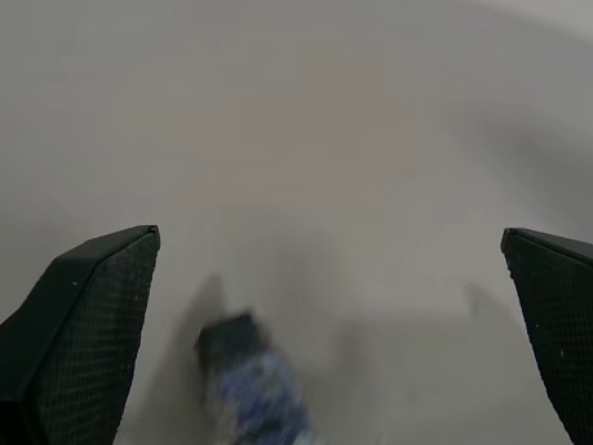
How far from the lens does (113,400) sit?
0.08 metres

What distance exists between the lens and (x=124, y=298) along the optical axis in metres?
0.08

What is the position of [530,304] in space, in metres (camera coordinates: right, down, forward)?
(0.042, 0.015, 0.092)

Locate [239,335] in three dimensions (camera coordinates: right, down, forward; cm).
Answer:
(-1.2, 2.3, 10.5)

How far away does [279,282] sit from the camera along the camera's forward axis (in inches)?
4.88

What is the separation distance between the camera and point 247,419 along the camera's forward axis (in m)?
0.09

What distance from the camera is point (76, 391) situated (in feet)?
0.22

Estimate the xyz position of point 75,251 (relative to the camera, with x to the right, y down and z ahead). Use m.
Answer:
(-0.034, 0.004, 0.079)

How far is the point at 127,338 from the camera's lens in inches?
3.34

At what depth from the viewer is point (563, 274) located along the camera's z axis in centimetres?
8.1

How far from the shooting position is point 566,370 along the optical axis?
0.08m

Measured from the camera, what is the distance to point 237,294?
0.395 feet
